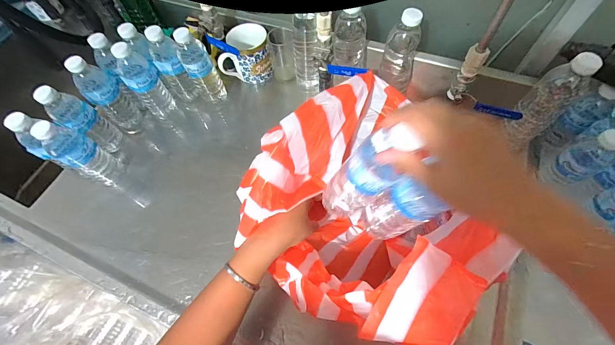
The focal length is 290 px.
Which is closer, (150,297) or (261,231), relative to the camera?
(261,231)

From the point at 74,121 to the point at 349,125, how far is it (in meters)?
0.52

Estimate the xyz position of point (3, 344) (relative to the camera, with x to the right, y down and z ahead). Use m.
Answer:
(-0.702, 0.398, 0.670)

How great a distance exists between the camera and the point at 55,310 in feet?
2.54

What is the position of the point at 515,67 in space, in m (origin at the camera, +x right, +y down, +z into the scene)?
(0.406, -0.205, 0.565)

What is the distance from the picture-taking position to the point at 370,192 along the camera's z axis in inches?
12.20

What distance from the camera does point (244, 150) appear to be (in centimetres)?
63.8

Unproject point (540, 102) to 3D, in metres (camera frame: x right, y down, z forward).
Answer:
(0.368, -0.110, 0.459)

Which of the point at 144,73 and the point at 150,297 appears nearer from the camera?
the point at 150,297

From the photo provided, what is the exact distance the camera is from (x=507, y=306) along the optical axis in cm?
44.9

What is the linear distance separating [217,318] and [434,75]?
1.854 feet

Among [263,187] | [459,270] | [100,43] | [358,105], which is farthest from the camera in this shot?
[100,43]

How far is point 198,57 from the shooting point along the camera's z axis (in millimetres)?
584

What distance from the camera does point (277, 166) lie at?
0.34 meters

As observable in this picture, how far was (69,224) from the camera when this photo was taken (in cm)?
58.1

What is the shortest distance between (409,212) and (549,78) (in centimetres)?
34.4

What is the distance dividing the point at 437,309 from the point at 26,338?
0.95m

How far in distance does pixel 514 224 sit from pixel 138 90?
0.68 meters

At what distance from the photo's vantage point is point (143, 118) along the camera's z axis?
67.6 cm

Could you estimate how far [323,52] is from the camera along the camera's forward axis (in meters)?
0.53

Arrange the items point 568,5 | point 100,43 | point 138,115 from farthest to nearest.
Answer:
point 138,115 > point 100,43 > point 568,5

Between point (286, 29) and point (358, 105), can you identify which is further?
point (286, 29)

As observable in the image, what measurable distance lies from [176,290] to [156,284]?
44 millimetres
